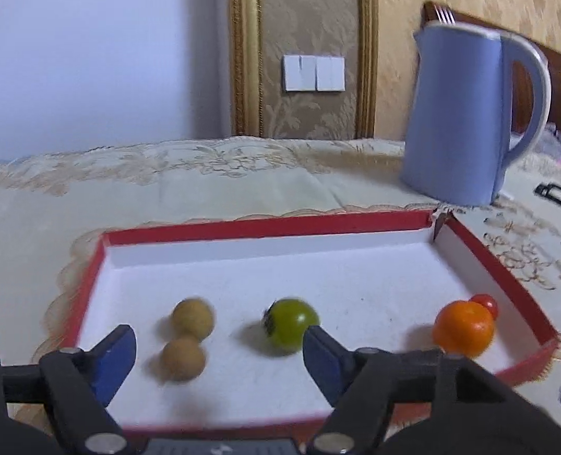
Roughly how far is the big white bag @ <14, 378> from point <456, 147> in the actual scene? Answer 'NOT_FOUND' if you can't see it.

NOT_FOUND

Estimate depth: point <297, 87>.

90.3 cm

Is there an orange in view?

Yes

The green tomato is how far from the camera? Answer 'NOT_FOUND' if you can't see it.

22.5 cm

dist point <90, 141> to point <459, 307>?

86.6 cm

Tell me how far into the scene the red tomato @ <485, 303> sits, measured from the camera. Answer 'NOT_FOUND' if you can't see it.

25.4 cm

